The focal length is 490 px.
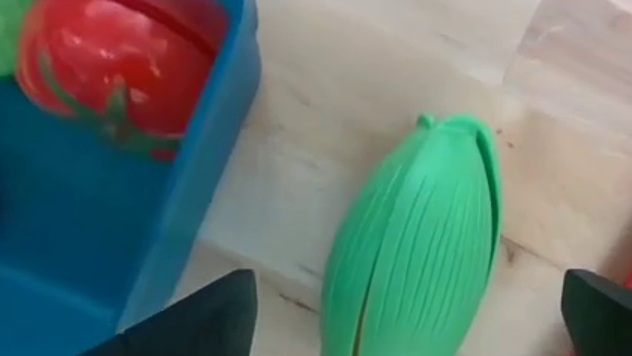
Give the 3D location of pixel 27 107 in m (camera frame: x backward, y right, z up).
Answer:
(-0.184, -0.099, 0.024)

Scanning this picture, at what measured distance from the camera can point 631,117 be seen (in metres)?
0.172

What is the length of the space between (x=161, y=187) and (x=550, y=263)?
0.146 meters

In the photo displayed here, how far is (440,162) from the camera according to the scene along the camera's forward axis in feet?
0.481

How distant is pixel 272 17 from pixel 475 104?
0.263 feet

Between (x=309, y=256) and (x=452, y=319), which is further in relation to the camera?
(x=309, y=256)

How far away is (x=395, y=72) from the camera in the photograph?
18.0 cm

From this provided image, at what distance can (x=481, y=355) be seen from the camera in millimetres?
178

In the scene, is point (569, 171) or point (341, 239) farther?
point (569, 171)

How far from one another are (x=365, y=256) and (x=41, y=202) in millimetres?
121

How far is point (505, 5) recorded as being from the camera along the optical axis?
176 millimetres

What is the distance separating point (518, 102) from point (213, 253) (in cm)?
12.6

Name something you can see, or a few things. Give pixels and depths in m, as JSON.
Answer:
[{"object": "ribbed green pod", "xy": [410, 284], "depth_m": 0.145}]

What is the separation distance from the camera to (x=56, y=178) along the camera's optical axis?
0.610ft

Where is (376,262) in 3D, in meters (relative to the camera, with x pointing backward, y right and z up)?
(-0.145, 0.018, -0.025)

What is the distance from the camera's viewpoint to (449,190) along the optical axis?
0.146 metres

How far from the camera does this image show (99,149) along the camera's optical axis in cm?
18.3
